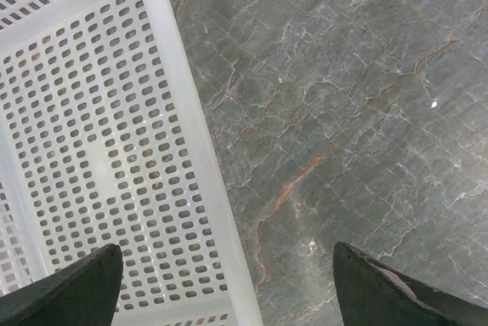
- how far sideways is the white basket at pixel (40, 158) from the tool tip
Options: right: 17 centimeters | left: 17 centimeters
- left: 17 centimeters
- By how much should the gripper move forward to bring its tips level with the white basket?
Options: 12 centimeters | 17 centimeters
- 17 centimeters
